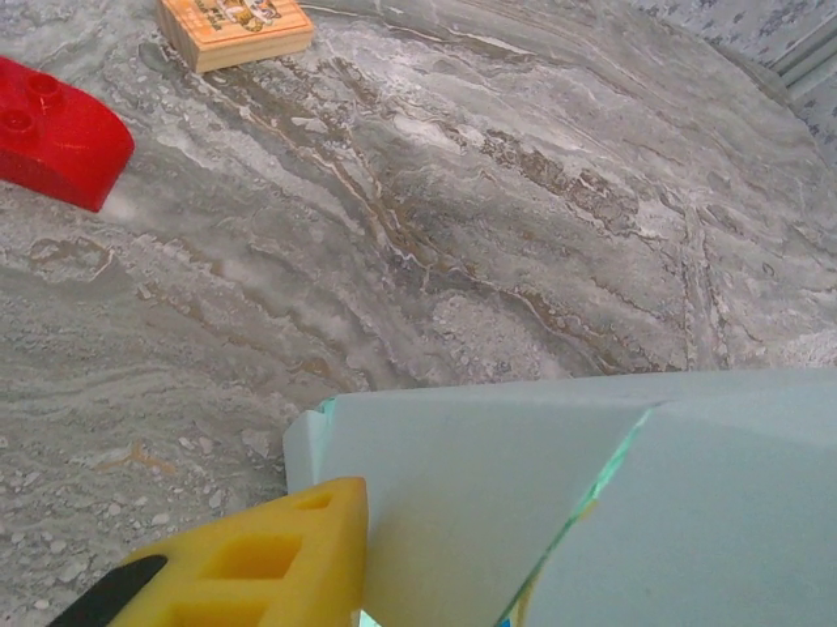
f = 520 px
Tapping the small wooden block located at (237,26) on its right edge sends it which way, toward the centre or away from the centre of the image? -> away from the centre
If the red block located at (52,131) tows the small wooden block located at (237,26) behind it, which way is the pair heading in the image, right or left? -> left
